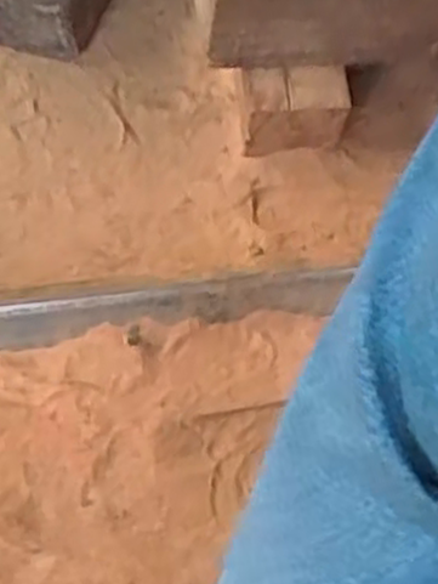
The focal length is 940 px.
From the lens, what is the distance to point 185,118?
1489 mm

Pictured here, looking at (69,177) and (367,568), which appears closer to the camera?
(367,568)

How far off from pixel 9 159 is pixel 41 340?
318 millimetres

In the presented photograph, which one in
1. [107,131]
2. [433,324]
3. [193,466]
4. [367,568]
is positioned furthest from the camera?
[107,131]

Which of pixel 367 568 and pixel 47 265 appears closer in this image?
pixel 367 568

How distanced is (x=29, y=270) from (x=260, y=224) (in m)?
0.347

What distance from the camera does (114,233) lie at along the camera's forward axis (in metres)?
1.396

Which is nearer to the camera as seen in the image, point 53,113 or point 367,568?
point 367,568

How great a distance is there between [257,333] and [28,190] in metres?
0.418

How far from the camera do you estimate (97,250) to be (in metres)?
1.381

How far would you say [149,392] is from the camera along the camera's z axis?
51.63 inches

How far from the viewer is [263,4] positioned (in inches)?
48.48

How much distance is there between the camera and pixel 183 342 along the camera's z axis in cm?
133.3

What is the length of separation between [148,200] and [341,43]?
365 mm

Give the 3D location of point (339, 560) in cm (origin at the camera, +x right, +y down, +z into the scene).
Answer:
(5.0, 11.3, 41.4)

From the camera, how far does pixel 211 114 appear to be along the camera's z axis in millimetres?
1487

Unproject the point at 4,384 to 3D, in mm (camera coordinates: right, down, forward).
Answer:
(-298, 128, 1298)

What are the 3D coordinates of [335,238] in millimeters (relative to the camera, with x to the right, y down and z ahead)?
(168, -79, 1384)

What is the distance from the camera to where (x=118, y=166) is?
57.12 inches

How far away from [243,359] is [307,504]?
918mm

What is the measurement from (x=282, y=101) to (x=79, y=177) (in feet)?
1.094

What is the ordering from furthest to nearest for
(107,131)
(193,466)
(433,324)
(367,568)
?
(107,131) → (193,466) → (367,568) → (433,324)

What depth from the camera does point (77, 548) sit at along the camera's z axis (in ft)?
4.137
